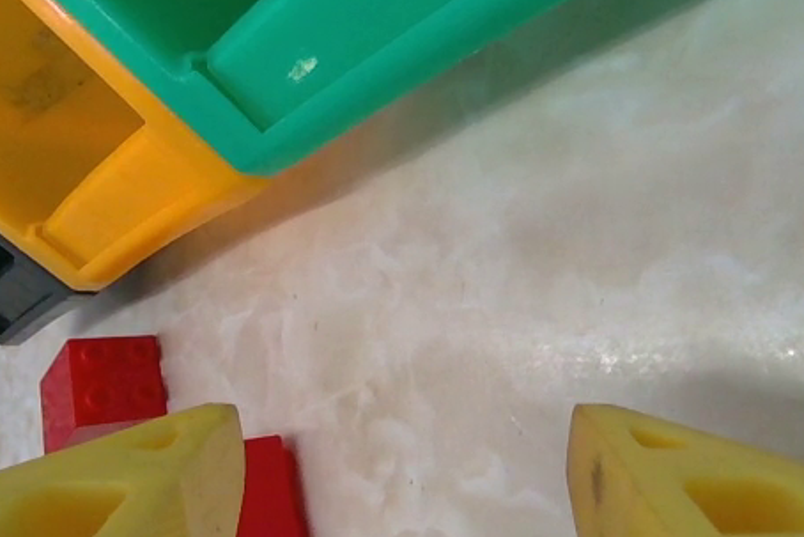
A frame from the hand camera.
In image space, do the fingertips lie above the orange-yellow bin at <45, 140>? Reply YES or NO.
NO

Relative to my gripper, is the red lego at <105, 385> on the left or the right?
left

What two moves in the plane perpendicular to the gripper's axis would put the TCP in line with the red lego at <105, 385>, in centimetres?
left: 10.3 cm and down: 9.7 cm

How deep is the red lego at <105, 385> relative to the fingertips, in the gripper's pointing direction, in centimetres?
11.6 cm

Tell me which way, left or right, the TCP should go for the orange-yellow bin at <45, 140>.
left

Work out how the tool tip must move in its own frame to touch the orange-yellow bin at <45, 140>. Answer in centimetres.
left: 12.3 cm, down: 2.0 cm and forward: 15.1 cm

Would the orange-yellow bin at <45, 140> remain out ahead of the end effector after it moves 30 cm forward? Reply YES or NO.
NO

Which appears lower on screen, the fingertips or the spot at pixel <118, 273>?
the fingertips

